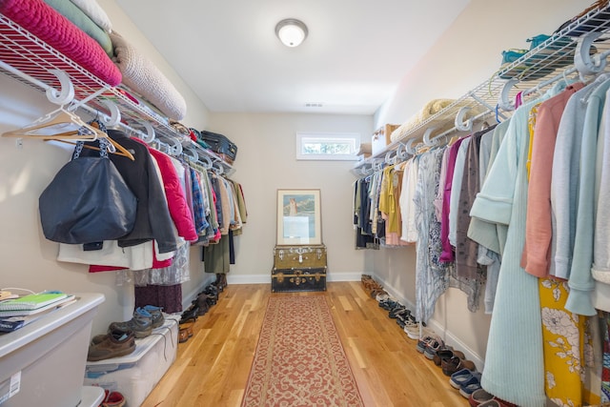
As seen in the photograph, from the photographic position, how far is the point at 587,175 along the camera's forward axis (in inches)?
25.6

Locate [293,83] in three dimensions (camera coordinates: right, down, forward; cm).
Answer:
(-14, -138, 261)

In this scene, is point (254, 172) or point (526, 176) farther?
point (254, 172)

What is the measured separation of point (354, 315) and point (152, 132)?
2.36 m

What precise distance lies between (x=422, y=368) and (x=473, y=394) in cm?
34

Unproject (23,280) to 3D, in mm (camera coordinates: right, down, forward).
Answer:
(-1257, 345, 1014)

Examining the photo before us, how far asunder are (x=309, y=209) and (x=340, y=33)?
2.16 metres

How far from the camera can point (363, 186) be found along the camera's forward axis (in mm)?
2705

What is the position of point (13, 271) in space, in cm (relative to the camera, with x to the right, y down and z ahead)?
(-126, 29, 98)

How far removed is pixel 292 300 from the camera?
8.87ft

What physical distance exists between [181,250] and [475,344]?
2125 millimetres

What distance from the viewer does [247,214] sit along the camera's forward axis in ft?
11.1

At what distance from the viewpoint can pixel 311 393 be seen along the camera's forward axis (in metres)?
1.35

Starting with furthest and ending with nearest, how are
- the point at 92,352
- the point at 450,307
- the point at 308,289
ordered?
the point at 308,289, the point at 450,307, the point at 92,352

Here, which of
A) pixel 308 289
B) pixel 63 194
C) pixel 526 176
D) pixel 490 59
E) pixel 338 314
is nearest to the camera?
pixel 526 176

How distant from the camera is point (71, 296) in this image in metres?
0.88

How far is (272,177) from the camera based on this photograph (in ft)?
11.3

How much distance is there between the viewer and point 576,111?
0.71 meters

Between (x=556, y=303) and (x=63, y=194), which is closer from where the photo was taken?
(x=556, y=303)

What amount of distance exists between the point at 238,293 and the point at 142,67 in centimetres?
262

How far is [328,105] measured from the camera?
10.4 ft

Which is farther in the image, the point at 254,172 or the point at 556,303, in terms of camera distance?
the point at 254,172

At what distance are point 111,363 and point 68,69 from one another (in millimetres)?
1401
